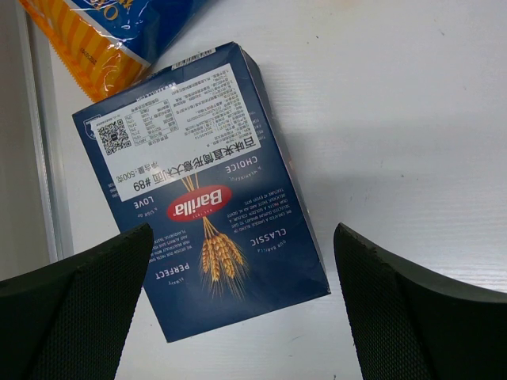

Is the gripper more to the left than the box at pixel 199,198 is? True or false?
false

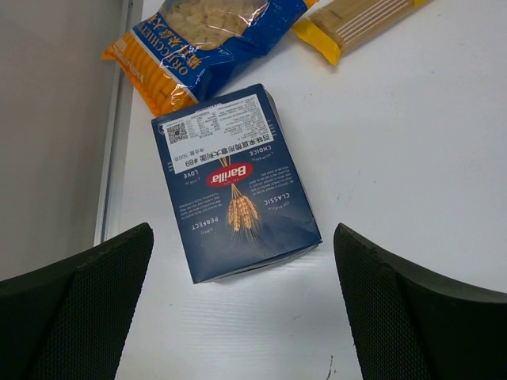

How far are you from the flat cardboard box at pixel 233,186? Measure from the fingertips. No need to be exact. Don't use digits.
eighteen centimetres

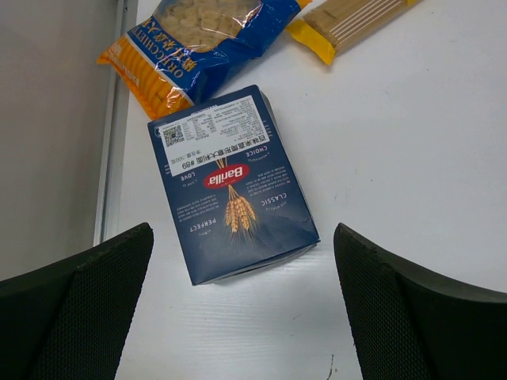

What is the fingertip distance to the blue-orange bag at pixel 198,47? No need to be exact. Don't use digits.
thirty-four centimetres

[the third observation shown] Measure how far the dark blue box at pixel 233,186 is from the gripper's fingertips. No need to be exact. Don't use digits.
eighteen centimetres

